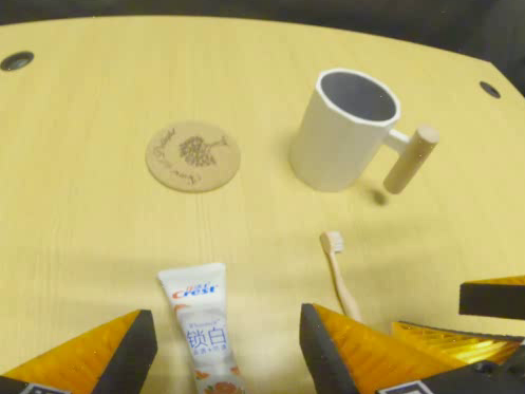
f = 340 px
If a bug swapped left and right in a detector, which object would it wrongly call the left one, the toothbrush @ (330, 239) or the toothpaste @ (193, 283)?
the toothbrush

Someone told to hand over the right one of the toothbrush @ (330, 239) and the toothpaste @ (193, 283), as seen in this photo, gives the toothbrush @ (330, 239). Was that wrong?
no

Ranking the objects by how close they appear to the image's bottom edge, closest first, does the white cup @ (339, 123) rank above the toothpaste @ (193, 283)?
no

